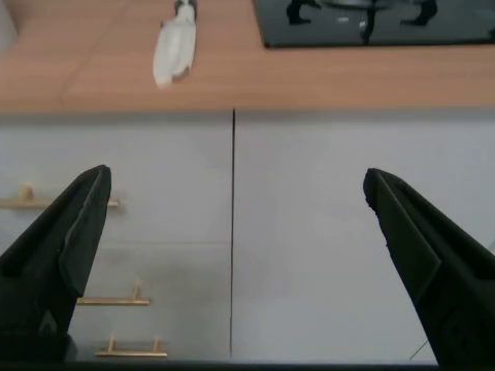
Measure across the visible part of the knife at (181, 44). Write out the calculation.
Actual size ~ 4.0 cm
Opposite edges: (157, 41), (195, 46)
Size in pixels = sqrt((195 - 157)**2 + (46 - 41)**2) = 38 px
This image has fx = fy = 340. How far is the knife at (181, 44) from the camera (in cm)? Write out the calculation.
Distance = focal length * actual size / size in pixels = 340 * 4.0 / 38 = 35.8 cm
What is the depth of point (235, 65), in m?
0.33
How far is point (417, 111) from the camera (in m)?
0.32
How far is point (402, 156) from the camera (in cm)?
36.0
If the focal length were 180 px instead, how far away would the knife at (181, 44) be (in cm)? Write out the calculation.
Distance = focal length * actual size / size in pixels = 180 * 4.0 / 38 = 18.9 cm
